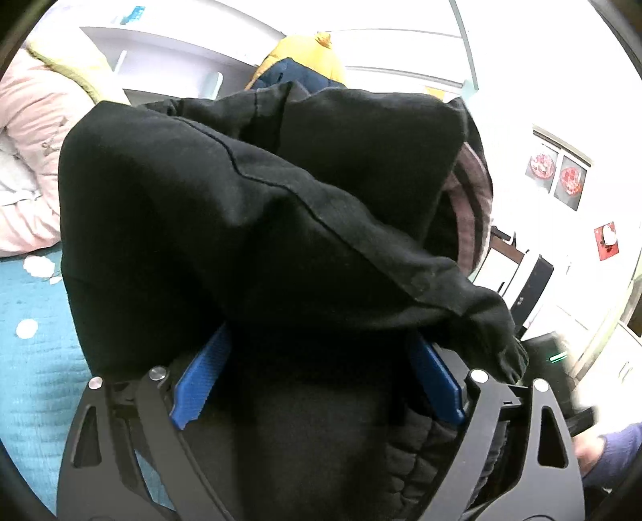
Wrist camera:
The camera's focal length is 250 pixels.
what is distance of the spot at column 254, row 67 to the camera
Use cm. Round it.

88

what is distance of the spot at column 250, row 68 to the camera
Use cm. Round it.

88

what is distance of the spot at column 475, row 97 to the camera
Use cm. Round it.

78

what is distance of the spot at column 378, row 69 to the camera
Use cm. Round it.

108

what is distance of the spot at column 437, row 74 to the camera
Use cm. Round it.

88

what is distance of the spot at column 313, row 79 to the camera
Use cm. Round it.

86

